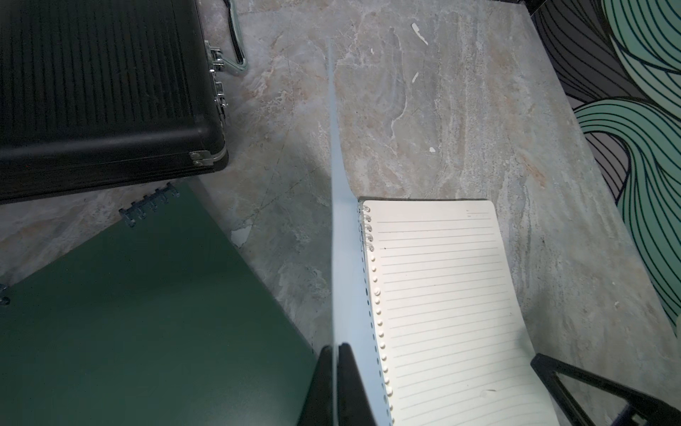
- camera-to-spot at pixel x=165, y=278 distance: 0.192 m
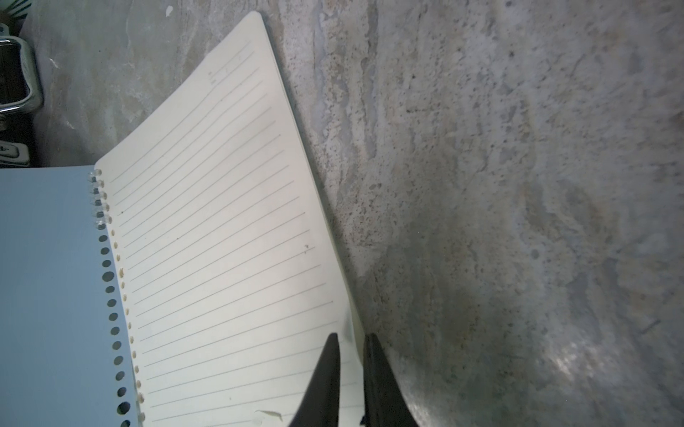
- camera-to-spot at pixel x=316, y=158 distance: 0.121 m
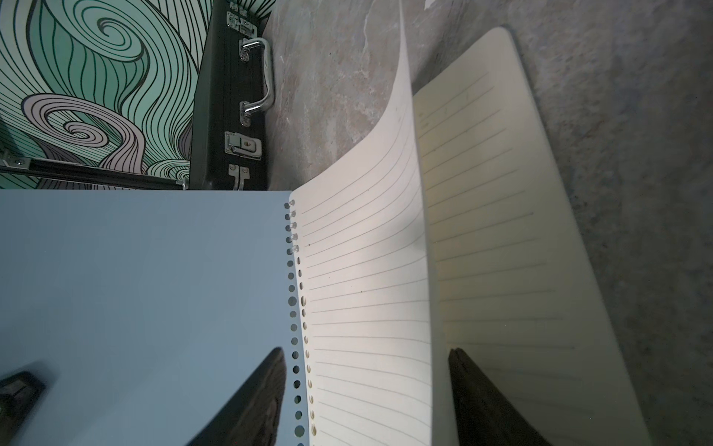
- camera-to-spot at pixel x=444, y=402 distance: 0.099 m
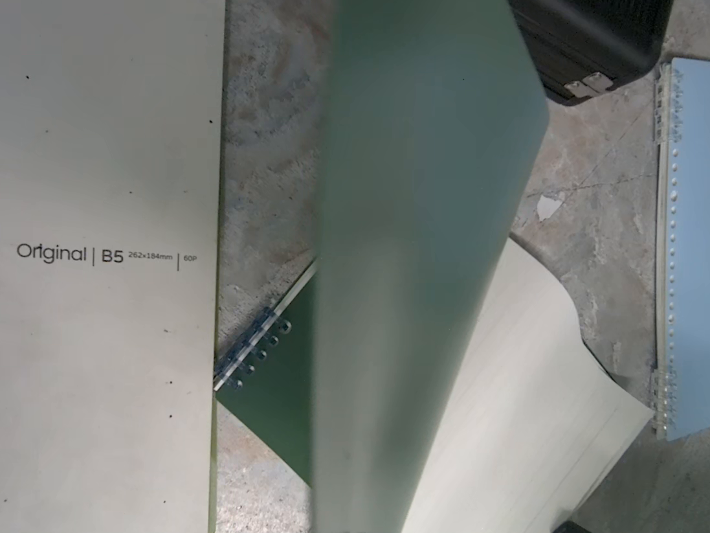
- camera-to-spot at pixel x=554, y=193 distance: 0.299 m
